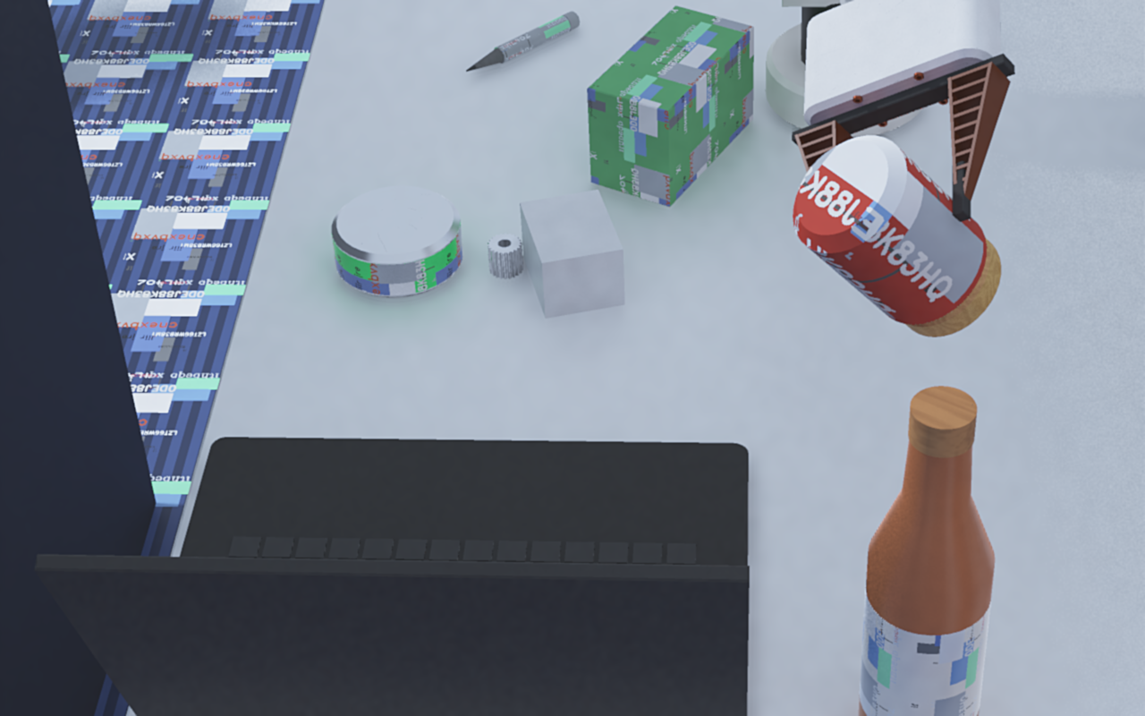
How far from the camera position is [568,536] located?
127.4cm

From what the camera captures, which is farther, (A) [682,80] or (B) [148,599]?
(A) [682,80]

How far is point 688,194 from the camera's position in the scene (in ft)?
5.076

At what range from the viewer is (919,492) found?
1.030 metres

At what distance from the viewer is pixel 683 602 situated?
3.331 ft

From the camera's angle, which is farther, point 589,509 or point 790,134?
point 790,134

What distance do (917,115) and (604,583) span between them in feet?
2.328

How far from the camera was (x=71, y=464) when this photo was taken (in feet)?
6.896

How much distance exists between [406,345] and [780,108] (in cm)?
35.1

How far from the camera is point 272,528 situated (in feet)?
4.229

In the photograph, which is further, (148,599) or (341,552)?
(341,552)

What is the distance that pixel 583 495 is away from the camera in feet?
4.264

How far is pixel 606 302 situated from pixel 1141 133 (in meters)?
0.418

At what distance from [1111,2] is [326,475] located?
763 mm

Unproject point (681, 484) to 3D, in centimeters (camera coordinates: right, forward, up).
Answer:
(6.3, 130.3, -7.3)

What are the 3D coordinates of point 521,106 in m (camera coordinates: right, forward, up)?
(-0.037, 1.641, 0.183)

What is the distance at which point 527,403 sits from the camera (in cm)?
138.4

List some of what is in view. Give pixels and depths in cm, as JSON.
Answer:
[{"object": "laptop", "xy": [434, 609], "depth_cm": 103.5}, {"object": "box", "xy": [671, 105], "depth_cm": 149.2}]
